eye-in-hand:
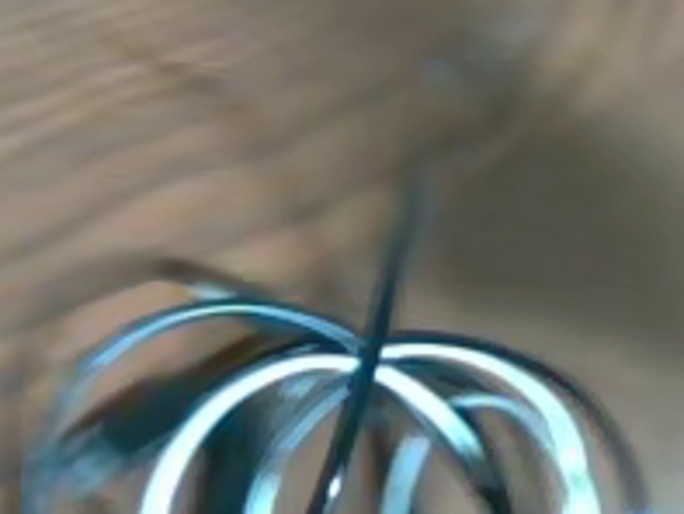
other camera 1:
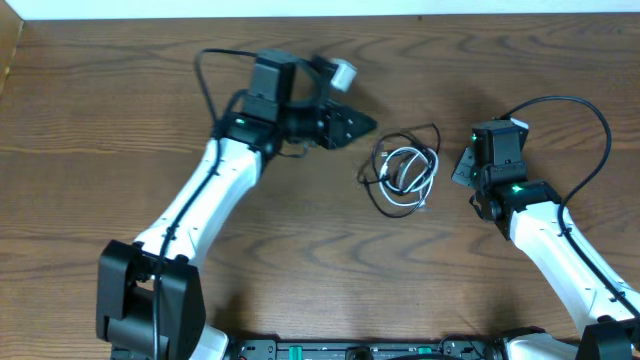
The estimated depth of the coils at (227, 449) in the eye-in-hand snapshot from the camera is 32.7 centimetres.
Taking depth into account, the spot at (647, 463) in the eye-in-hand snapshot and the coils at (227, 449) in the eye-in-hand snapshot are 18.2 centimetres apart.
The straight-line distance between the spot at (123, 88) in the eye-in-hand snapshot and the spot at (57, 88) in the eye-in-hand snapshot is 2.1 centimetres.
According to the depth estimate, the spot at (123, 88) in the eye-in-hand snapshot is 34.9 centimetres from the camera.
